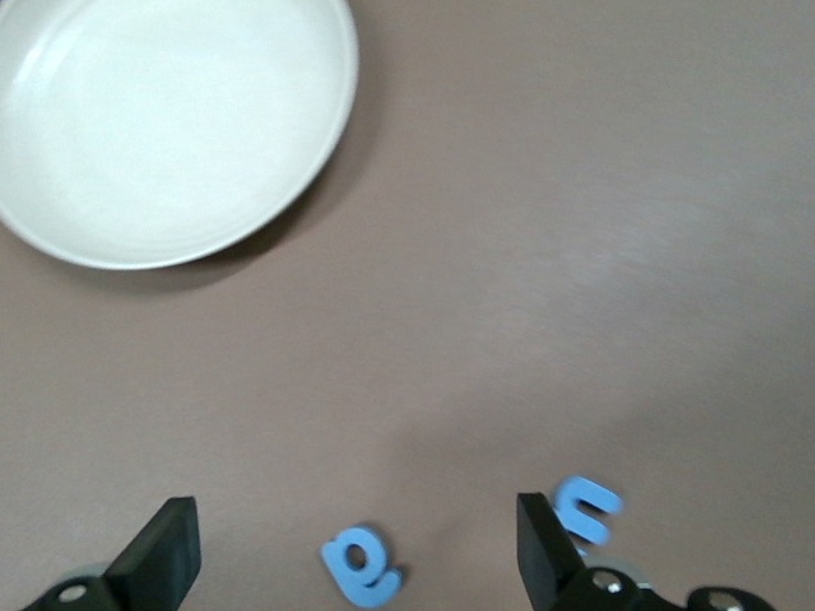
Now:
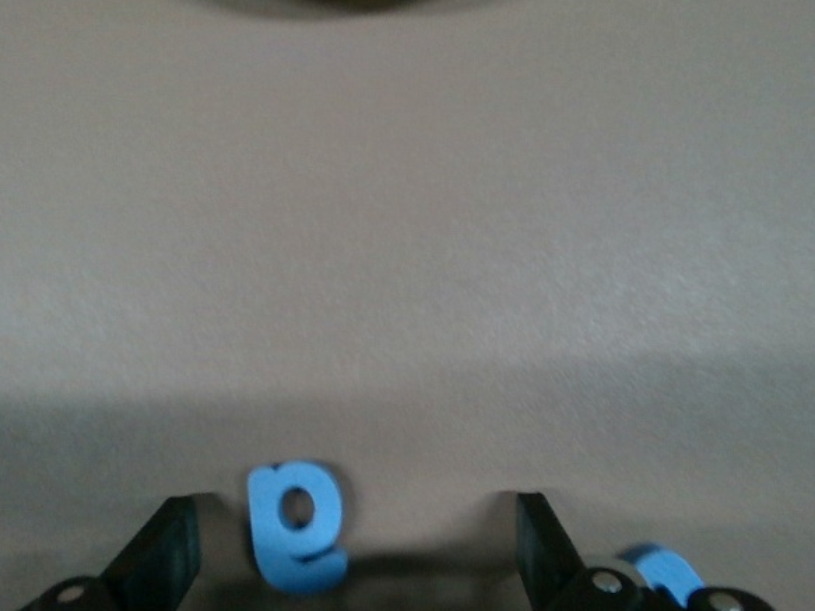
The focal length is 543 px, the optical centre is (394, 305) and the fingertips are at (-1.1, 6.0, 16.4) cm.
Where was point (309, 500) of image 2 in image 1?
[361, 549]
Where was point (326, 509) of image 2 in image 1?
[373, 551]
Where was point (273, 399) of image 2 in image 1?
[315, 500]
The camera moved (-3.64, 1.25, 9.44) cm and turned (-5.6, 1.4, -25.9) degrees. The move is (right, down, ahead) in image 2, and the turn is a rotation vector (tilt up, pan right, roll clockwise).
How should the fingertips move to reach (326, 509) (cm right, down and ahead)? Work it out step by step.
In image 1: (373, 551)
Lens distortion: small
With the camera's turn undone = (373, 551) rotated by (5.6, -1.4, 25.9) degrees = (271, 457)
Disparity in x = 271 − 326 = -55 px
Pixels from centre = 271 − 394 = -123 px
Depth = (focal length × move right − pixels from centre × move ahead) / disparity = (543 × (-3.64) − (-123) × 9.44) / (-55) = (-1976.52 − (-1161.12)) / (-55) = -815.4 / (-55) = 14.8 cm
Right of the camera = (x − centre x) × depth / focal length = (326 − 394) × 14.8 / 543 = -1.9 cm
Down from the camera = (y − centre y) × depth / focal length = (509 − 305) × 14.8 / 543 = 5.6 cm
Offset = (right, down, depth) − fingertips = (-1.9, 5.6, 14.8) − (-1.1, 6.0, 16.4) = (-0.8, -0.4, -1.6) cm
If I closed now, would that point be between the fingertips? yes
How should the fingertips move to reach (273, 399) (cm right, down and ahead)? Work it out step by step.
In image 1: (315, 500)
Lens distortion: small
With the camera's turn undone = (315, 500) rotated by (5.6, -1.4, 25.9) degrees = (240, 389)
Disparity in x = 240 − 273 = -33 px
Pixels from centre = 240 − 394 = -154 px
Depth = (focal length × move right − pixels from centre × move ahead) / disparity = (543 × (-3.64) − (-154) × 9.44) / (-33) = (-1976.52 − (-1453.76)) / (-33) = -522.76 / (-33) = 15.8 cm
Right of the camera = (x − centre x) × depth / focal length = (273 − 394) × 15.8 / 543 = -3.5 cm
Down from the camera = (y − centre y) × depth / focal length = (399 − 305) × 15.8 / 543 = 2.7 cm
Offset = (right, down, depth) − fingertips = (-3.5, 2.7, 15.8) − (-1.1, 6.0, 16.4) = (-2.4, -3.3, -0.6) cm
If I closed now, would that point be between the fingertips? no
